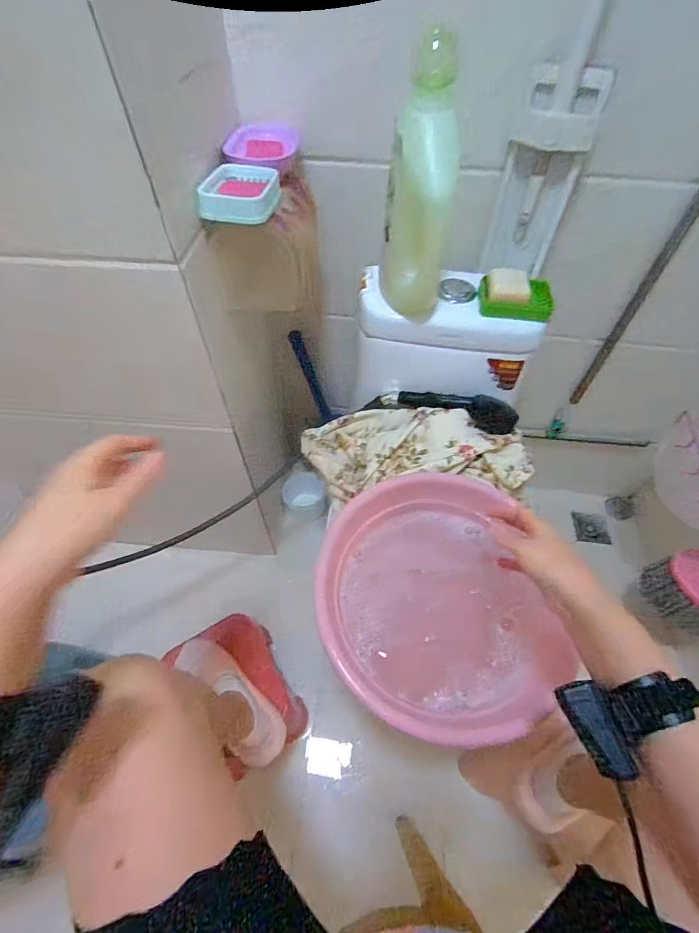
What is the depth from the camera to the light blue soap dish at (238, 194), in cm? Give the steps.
Edges: (197, 194), (281, 194)
Real size across the line of sight ≈ 11.1 cm
Apparent size = 281 - 197 = 84 px
Focal length ≈ 400 px
Distance from the camera = focal length * real size / apparent size = 400 * 11.1 / 84 = 52.9 cm
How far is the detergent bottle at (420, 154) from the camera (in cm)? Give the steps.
Edges: (447, 29), (400, 315)
Real size across the line of sight ≈ 40.0 cm
Apparent size = sqrt((447 - 400)^2 + (315 - 29)^2) = 290 px
Distance from the camera = focal length * real size / apparent size = 400 * 40.0 / 290 = 55.2 cm
